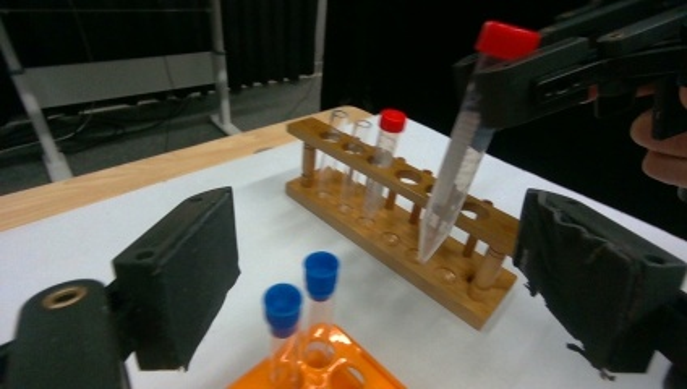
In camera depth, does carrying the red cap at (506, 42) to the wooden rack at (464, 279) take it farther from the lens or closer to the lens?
farther
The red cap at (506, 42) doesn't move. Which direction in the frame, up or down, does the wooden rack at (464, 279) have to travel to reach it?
up
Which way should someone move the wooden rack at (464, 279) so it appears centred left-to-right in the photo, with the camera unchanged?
left
